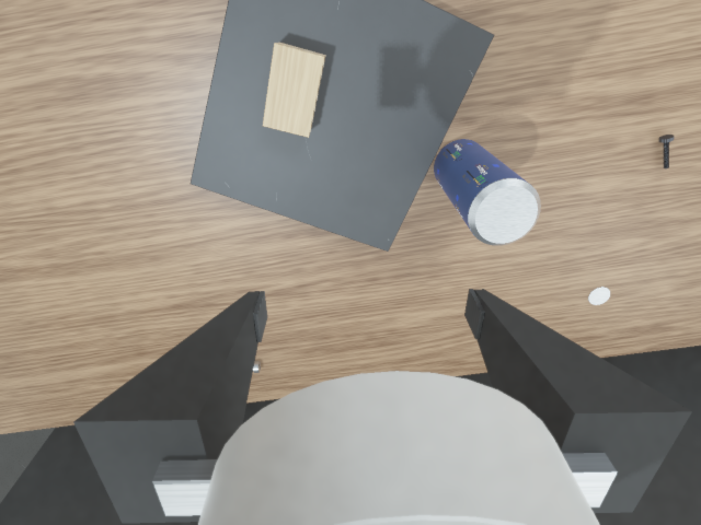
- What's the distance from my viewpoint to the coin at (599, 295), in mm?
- 493 mm
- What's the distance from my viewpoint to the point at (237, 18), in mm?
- 325 mm
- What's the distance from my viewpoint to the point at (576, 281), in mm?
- 485 mm
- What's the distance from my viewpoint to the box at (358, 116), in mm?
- 364 mm
